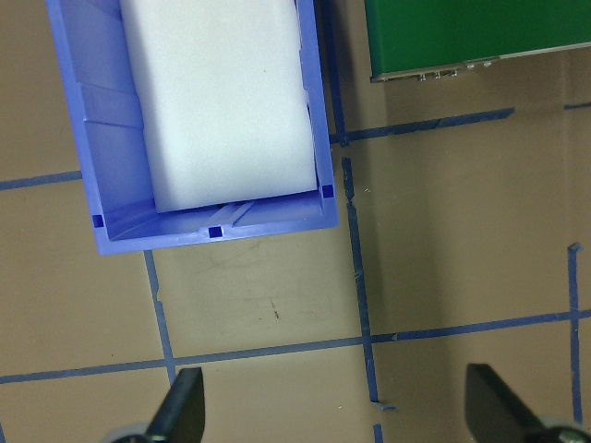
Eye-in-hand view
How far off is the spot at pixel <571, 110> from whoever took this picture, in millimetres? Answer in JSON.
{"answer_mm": 449}
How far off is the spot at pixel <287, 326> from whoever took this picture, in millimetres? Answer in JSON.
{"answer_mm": 510}
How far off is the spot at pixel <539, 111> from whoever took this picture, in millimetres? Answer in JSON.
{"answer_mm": 451}
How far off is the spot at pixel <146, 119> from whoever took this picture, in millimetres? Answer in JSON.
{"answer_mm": 438}
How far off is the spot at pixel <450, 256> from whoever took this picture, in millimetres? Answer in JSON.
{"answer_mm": 485}
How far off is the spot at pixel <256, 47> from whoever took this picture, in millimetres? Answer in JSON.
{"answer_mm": 423}
